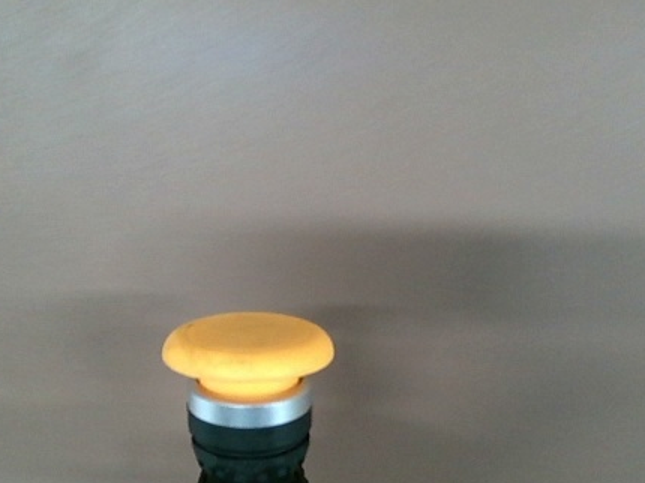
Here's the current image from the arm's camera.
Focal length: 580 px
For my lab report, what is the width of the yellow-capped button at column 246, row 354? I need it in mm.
Approximately 39mm
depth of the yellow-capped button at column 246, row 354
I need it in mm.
Approximately 130mm
